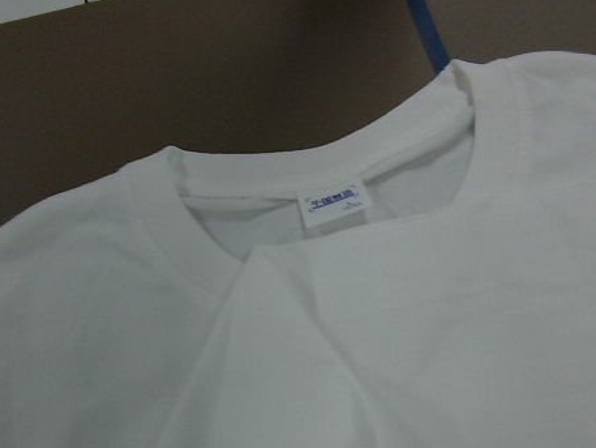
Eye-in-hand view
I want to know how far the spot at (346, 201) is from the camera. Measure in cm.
26.9 cm
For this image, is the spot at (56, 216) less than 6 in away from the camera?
no
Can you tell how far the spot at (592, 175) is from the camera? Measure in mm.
258 mm
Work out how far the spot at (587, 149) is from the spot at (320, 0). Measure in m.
0.183 m
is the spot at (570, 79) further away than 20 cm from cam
yes
